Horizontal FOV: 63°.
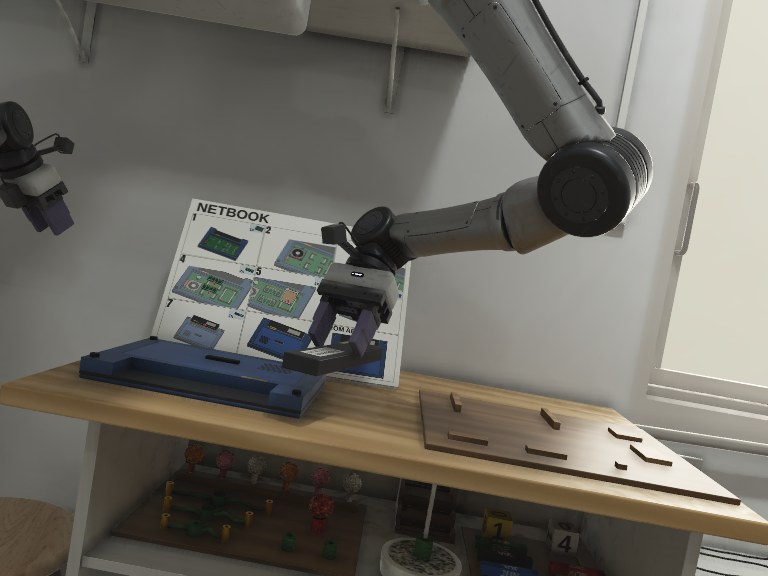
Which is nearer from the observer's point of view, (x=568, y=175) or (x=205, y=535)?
(x=568, y=175)

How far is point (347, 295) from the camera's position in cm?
82.5

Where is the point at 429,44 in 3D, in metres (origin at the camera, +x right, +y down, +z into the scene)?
(0.087, -0.464, 1.185)

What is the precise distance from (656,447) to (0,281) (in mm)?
1269

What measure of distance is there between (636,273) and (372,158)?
0.569 meters

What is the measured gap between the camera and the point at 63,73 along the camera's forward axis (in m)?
1.253

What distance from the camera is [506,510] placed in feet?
4.123

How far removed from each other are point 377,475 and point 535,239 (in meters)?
0.721

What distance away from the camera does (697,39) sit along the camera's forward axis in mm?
1202

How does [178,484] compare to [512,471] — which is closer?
[512,471]

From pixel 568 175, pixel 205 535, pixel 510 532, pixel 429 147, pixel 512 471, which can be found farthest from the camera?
pixel 429 147

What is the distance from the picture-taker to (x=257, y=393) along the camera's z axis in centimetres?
83.0

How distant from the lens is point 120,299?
1269 millimetres

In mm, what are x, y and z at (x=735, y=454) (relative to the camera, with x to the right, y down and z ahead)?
(697, 330, 1234)

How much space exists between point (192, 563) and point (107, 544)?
12.9 centimetres

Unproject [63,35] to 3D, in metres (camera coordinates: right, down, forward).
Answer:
(-0.644, -0.507, 1.250)

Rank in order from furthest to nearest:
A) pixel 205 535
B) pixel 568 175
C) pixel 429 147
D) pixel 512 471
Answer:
1. pixel 429 147
2. pixel 205 535
3. pixel 512 471
4. pixel 568 175

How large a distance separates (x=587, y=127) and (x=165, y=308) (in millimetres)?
740

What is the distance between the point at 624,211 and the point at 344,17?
713 millimetres

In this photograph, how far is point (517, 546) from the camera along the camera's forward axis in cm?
107.0

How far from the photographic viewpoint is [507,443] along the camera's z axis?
80.8 cm

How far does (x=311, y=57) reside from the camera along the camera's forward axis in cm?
123.2

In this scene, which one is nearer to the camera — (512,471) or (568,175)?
(568,175)
